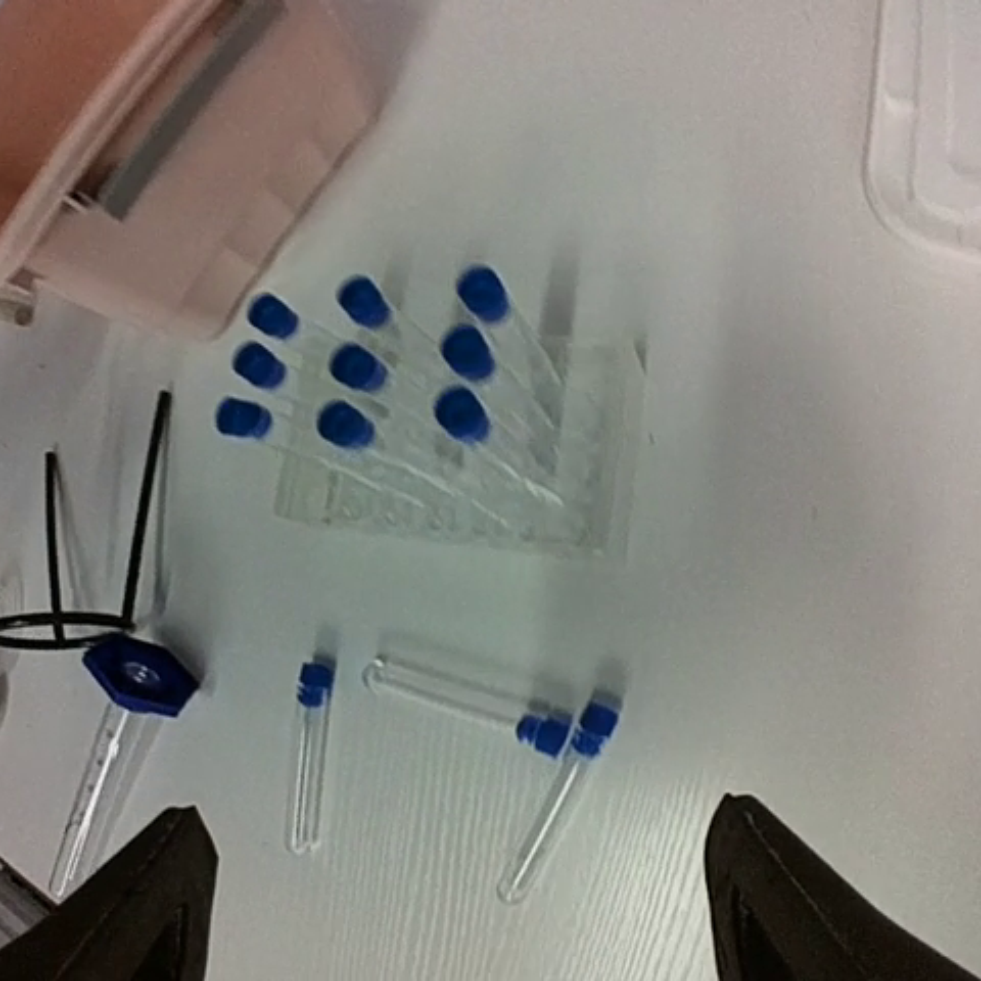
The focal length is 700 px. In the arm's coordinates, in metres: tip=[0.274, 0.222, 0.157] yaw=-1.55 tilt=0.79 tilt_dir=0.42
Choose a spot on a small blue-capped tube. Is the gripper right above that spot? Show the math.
Small blue-capped tube: pixel (599, 720)
Going straight down, the gripper lands at: (622, 737)
Error right in the picture ≈ -0.007 m
Error up in the picture ≈ 0.007 m
Picture right, in the arm's axes = (cos(yaw), sin(yaw)) = (cos(-1.55), sin(-1.55)) = (0.021, -1.000)
Picture up, in the arm's axes = (-sin(yaw), cos(yaw)) = (1.000, 0.021)
Move = error right × picture right + error up × picture up = -0.007 × (0.021, -1.000) + 0.007 × (1.000, 0.021) = (0.007, 0.007) m
Goal = tip + move = (0.274, 0.222) + (0.007, 0.007) = (0.281, 0.229) m
Distance to move = √(0.007² + 0.007²) = 0.010 m
Lined up (within 0.02 m)? 0.010 < 0.02, so yes
